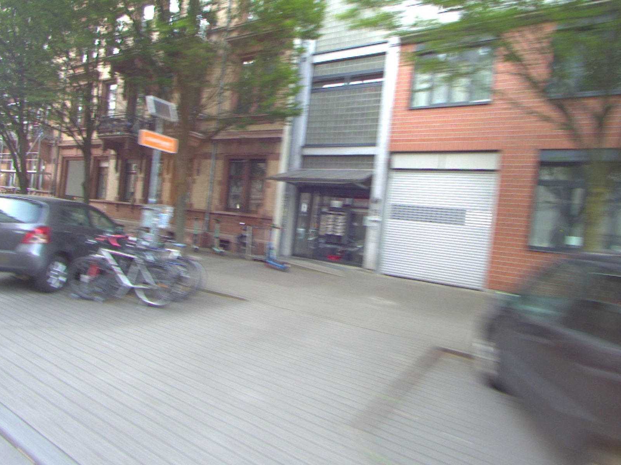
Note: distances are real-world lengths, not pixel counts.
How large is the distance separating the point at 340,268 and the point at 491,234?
4486mm

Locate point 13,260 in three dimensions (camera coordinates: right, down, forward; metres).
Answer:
(-4.49, 0.41, 5.78)

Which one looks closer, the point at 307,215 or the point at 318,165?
the point at 318,165

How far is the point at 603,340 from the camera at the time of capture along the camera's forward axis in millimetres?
2444

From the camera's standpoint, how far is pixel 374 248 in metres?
12.1

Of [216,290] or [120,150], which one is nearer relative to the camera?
[216,290]

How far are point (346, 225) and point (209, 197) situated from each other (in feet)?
20.6

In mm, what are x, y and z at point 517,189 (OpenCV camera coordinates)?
(5469, -1087, 10139)

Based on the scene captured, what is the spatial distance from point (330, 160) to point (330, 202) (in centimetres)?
140

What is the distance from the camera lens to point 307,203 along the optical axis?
14.9 metres

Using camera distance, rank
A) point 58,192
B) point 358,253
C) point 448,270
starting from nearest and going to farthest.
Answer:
point 448,270 < point 358,253 < point 58,192

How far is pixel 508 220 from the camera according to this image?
33.5ft

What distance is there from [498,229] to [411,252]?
8.20 ft

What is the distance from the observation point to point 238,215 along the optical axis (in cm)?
1496

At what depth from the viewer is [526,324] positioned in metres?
3.18

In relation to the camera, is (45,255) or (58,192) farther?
(58,192)

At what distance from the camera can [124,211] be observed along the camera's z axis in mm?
18866

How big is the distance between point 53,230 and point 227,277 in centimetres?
388

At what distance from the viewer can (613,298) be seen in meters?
2.51

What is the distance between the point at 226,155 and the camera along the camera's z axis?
15.7 metres

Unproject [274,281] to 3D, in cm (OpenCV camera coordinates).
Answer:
(-85, 114, 913)

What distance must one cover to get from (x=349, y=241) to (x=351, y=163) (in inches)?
123

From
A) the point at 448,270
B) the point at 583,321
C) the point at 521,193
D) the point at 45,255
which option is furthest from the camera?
the point at 448,270
